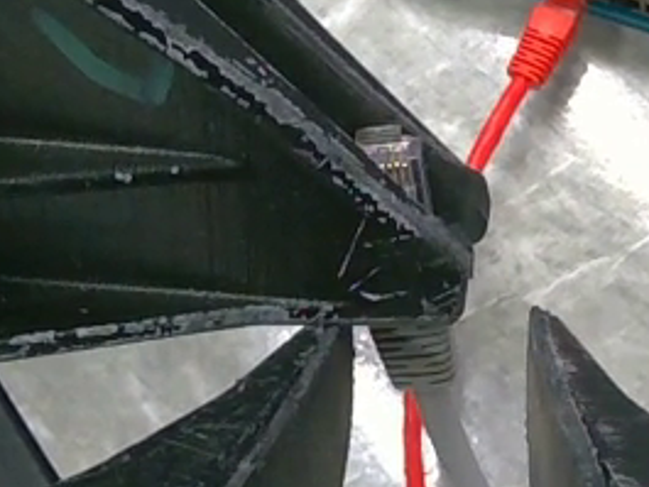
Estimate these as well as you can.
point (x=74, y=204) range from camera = 5.1 in
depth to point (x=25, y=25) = 4.6 in
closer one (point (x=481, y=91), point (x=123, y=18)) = point (x=123, y=18)
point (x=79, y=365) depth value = 12.8 in
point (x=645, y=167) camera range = 10.8 in
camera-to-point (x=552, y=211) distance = 11.1 in
